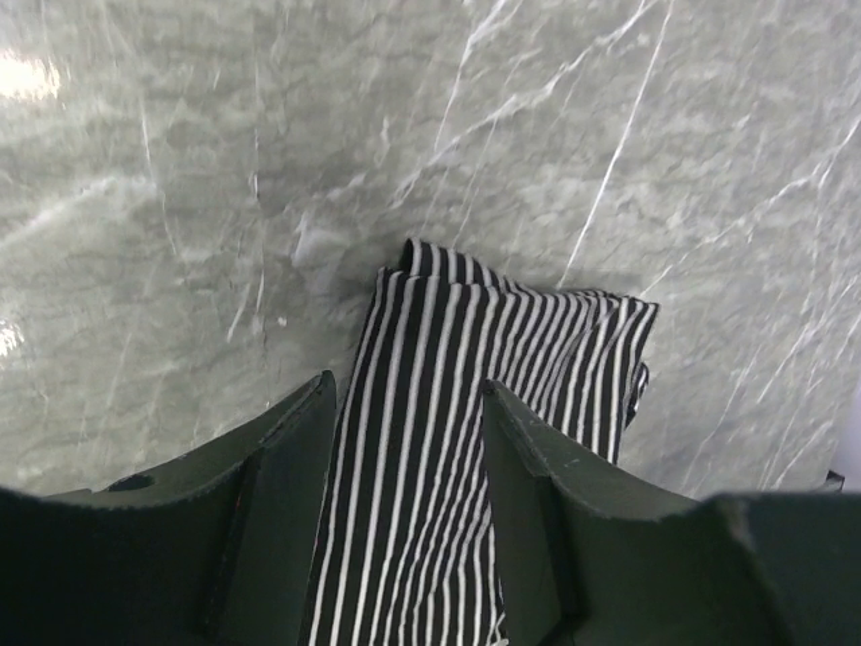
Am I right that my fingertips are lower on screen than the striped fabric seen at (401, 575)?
no
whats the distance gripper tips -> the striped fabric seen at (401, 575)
about 18 cm
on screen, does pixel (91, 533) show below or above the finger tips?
below
